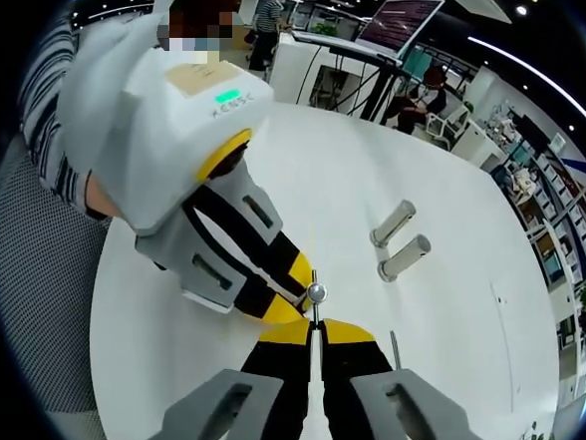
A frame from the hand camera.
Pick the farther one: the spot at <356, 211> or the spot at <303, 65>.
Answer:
spot at <303, 65>
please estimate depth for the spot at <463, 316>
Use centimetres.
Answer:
19.7
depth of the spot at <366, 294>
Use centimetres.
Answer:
19.6
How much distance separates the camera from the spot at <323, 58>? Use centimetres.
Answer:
138.4
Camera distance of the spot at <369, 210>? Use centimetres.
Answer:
27.0
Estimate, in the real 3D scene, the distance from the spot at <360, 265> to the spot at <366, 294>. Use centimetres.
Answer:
3.3
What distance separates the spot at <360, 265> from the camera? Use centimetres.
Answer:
21.6
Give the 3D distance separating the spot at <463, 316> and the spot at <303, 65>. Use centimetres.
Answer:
192.6
